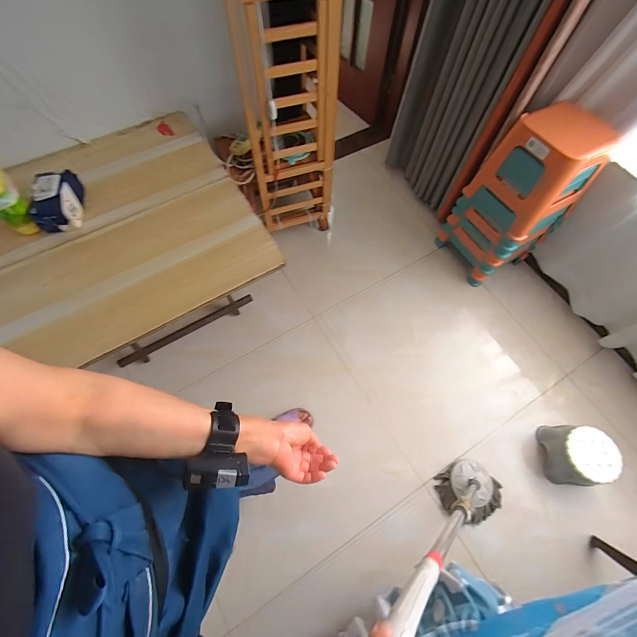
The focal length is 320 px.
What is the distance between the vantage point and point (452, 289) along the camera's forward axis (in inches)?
57.76

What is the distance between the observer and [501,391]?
52.70 inches

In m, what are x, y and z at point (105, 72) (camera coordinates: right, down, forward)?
(-0.654, -0.756, 0.993)

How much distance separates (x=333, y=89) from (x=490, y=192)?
65.6 centimetres

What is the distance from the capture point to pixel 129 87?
1051 millimetres

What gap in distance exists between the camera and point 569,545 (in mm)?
1100

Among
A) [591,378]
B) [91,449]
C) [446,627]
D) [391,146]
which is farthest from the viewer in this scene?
[391,146]

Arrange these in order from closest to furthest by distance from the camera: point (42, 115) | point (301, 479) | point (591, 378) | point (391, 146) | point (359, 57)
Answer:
1. point (301, 479)
2. point (42, 115)
3. point (591, 378)
4. point (359, 57)
5. point (391, 146)

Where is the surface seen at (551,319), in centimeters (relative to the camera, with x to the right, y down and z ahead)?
(100.9, 0.6, 139.8)

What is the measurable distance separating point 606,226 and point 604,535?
1063 millimetres

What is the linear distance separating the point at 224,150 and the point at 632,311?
160.1 centimetres

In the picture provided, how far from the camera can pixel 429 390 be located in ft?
4.30

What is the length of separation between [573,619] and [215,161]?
149.0cm

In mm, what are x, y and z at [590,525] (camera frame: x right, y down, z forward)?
(943, 716, 1119)

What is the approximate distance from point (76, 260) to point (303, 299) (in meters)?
0.80

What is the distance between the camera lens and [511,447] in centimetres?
125.4

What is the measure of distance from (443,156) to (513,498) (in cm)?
140.0

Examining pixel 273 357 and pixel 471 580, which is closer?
pixel 471 580

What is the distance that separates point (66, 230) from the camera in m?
0.95

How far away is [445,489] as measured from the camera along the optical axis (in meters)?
1.14

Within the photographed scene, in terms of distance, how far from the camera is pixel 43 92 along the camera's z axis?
0.97m

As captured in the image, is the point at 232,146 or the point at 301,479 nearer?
the point at 301,479

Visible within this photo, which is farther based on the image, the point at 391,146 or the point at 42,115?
the point at 391,146
